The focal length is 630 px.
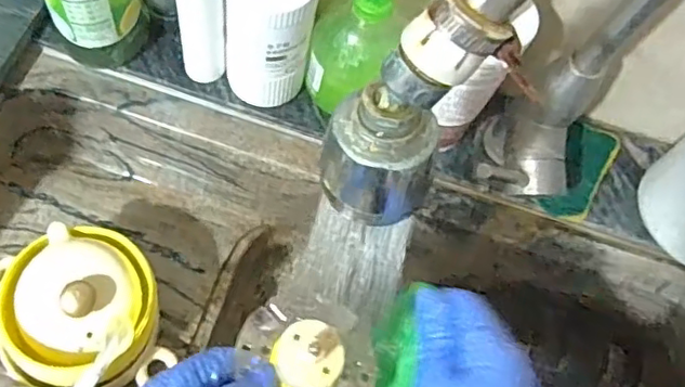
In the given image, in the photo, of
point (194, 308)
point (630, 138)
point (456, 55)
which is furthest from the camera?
point (630, 138)

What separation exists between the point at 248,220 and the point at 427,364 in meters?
0.33

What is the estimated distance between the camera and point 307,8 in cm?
47.0

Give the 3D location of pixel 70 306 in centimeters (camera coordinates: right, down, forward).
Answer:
(-21.8, 9.1, 48.6)

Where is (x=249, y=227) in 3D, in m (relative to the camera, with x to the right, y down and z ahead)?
(-0.098, 0.034, 0.646)

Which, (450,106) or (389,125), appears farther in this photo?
(450,106)

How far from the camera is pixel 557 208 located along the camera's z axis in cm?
58.5

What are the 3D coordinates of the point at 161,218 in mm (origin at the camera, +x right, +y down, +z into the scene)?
(-184, 25, 623)

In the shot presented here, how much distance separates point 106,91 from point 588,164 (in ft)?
1.45

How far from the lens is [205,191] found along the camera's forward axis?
639mm

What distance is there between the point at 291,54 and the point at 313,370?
0.29 meters

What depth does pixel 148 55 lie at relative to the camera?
583mm

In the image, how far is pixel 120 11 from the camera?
50.6cm

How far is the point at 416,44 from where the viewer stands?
0.756 ft

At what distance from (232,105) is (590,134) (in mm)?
321

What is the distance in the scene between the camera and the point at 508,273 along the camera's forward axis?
0.63m

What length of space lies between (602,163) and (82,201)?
1.611 ft

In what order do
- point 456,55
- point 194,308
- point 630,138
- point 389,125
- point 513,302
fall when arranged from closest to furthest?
point 456,55, point 389,125, point 194,308, point 630,138, point 513,302

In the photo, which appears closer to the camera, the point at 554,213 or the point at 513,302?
the point at 554,213

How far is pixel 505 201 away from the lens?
58.5 centimetres

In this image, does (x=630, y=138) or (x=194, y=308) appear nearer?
(x=194, y=308)

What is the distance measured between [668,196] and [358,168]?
39.7cm

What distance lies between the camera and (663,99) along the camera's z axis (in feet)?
1.95
